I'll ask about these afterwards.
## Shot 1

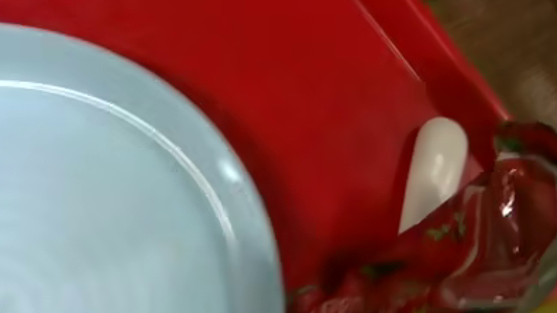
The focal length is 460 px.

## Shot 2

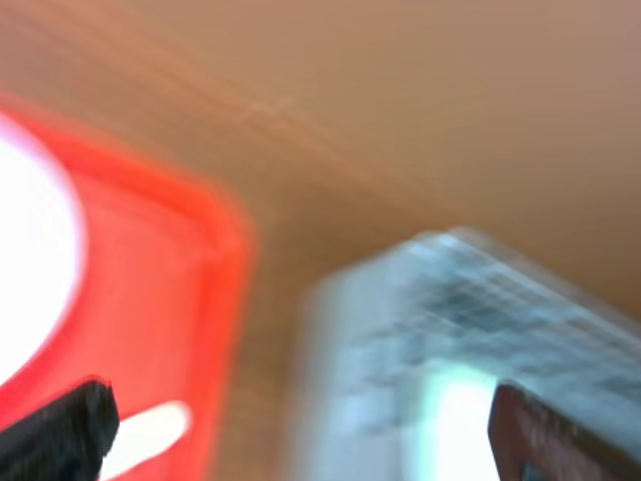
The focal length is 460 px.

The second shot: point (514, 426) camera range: 8.5 cm
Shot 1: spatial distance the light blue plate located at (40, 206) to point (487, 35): 19.9 cm
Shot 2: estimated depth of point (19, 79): 30.7 cm
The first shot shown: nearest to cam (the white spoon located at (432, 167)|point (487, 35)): The white spoon located at (432, 167)
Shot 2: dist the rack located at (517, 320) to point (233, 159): 26.8 cm
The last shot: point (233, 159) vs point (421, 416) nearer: Point (421, 416)
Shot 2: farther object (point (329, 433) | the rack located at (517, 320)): The rack located at (517, 320)
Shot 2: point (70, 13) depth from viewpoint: 34.9 cm
